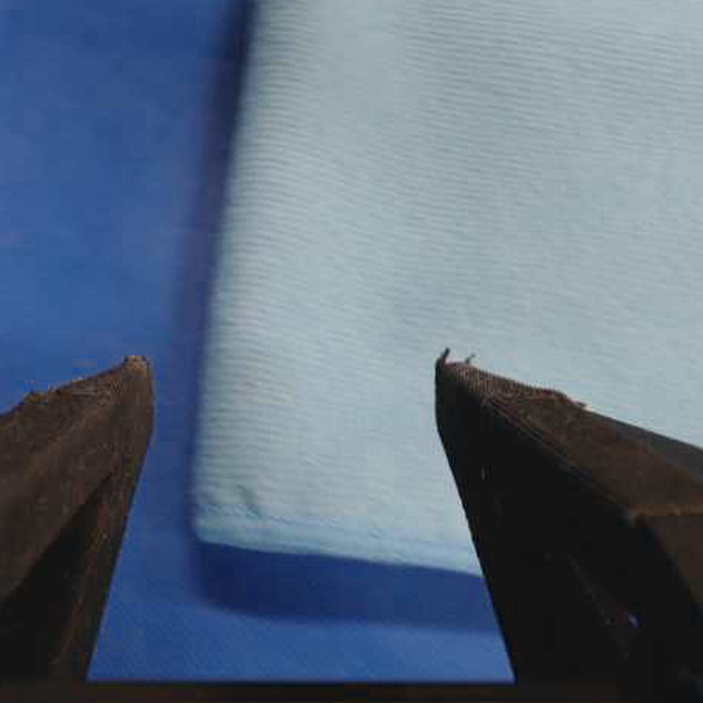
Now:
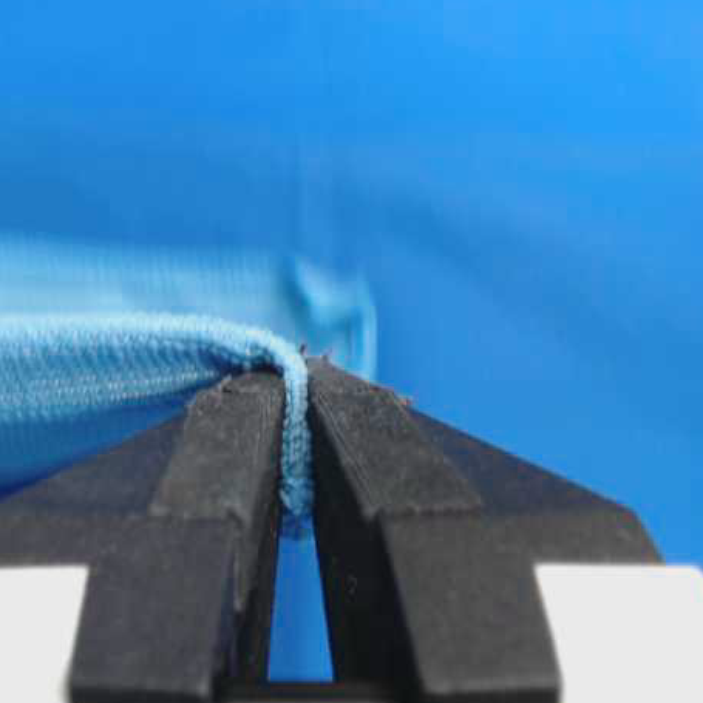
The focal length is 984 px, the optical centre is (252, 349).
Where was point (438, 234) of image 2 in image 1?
out of view
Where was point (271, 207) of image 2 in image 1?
out of view
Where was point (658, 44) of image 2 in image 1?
out of view
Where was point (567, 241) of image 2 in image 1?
out of view
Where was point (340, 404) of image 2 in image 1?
on the gripper
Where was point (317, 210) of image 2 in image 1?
out of view
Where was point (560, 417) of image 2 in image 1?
out of view
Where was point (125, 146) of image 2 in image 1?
out of view
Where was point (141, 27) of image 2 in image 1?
out of view
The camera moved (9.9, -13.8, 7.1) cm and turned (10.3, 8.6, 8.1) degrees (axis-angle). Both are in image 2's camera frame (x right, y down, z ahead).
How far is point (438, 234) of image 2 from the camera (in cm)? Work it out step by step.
Same point in image 1: out of view, so can't triangulate
Depth by eye ≈ 26.6 cm
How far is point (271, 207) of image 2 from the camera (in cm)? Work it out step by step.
Same point in image 1: out of view, so can't triangulate
Depth by eye ≈ 26.5 cm
